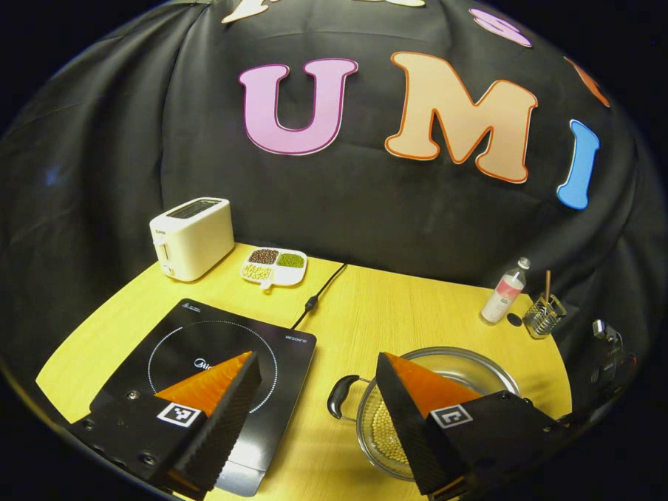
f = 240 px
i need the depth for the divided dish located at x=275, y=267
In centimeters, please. approx. 54.7 centimeters
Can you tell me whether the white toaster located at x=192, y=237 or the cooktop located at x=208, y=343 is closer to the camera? the cooktop
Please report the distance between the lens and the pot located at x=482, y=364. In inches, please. approx. 11.6 inches
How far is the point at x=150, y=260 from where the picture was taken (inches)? approx. 26.9 inches
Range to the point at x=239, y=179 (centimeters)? approx. 55.8 centimeters
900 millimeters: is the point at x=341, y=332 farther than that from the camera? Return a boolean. false
